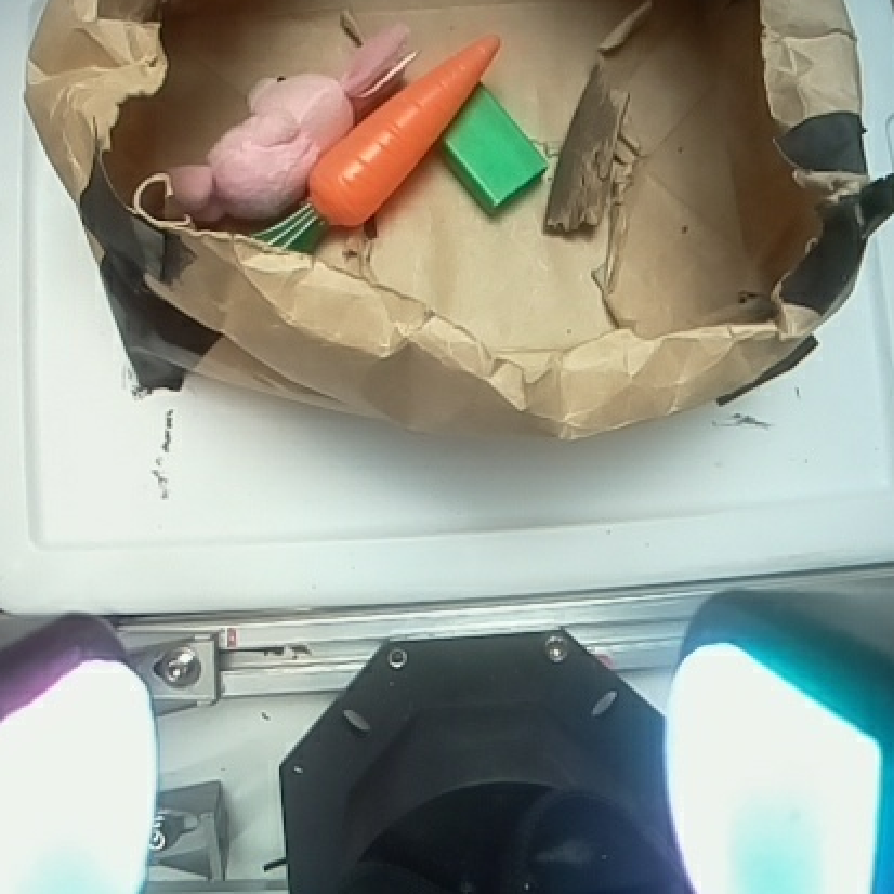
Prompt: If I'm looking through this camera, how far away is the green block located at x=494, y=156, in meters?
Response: 0.29 m.

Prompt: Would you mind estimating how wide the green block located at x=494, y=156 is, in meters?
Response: 0.04 m.

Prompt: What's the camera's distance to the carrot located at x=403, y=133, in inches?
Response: 11 in.

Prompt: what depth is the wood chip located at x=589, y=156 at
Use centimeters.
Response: 28 cm.

